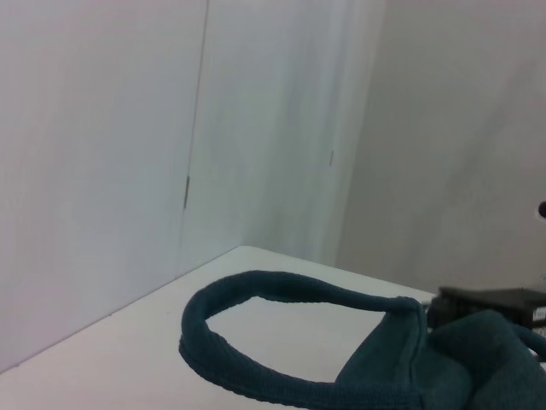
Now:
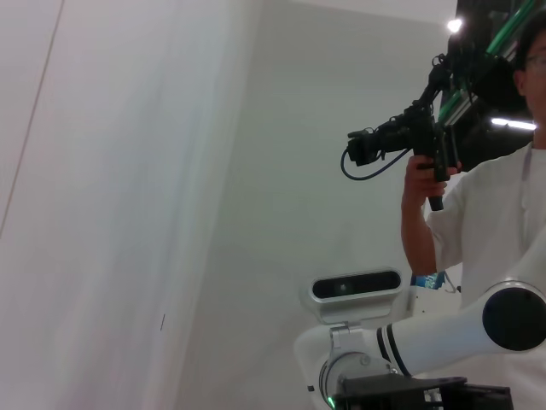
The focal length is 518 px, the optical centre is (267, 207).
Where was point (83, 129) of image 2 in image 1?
out of view
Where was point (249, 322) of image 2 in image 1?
[415, 157]
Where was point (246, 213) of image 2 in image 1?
[413, 41]
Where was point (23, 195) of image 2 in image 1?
[215, 32]
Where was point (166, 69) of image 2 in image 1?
out of view
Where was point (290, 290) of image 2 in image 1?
[462, 124]
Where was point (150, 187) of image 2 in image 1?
[320, 17]
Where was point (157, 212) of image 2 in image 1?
[326, 45]
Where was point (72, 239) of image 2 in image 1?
[257, 76]
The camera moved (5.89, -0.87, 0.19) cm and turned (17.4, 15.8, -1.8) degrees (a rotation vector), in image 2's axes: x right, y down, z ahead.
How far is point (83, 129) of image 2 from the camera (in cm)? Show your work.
Match in image 1: out of view, so can't triangulate
Depth: about 78.5 cm
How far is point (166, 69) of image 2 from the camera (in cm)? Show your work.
Match in image 1: out of view, so can't triangulate
Depth: about 108.1 cm
